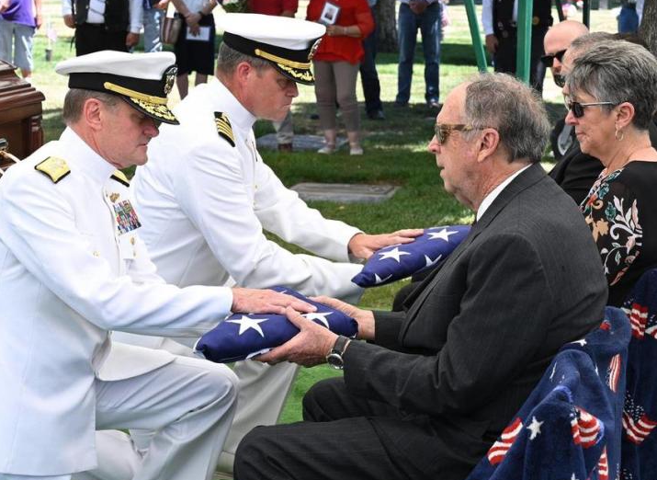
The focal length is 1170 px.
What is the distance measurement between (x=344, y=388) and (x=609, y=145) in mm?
1271

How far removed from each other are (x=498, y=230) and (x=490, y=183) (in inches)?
13.0

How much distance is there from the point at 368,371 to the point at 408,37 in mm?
11293

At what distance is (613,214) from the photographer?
379 centimetres

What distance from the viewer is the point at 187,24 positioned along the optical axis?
477 inches

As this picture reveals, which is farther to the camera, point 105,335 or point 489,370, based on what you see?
point 105,335

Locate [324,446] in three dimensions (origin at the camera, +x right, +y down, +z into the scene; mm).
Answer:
(-10, 554, 3143)

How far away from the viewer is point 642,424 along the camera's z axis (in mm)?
3517

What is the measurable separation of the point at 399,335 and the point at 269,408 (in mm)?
1264

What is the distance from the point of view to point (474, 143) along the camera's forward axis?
10.3ft

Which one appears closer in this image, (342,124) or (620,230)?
(620,230)

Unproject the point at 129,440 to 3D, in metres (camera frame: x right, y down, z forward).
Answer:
(-0.73, 0.73, 4.30)

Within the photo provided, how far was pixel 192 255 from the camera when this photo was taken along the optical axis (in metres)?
4.30

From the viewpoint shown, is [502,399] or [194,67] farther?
[194,67]

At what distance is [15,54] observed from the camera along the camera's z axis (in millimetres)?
14707

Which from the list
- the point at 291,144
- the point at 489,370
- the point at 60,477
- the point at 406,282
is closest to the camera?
the point at 489,370

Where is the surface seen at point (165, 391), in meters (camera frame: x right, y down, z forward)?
(-0.50, 0.47, 3.62)

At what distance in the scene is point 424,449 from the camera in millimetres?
3060

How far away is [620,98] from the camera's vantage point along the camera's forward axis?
156 inches

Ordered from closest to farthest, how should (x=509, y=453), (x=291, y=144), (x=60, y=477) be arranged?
(x=509, y=453)
(x=60, y=477)
(x=291, y=144)

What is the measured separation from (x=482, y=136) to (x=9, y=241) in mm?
1315

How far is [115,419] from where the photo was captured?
361 cm

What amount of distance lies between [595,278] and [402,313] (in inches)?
35.4
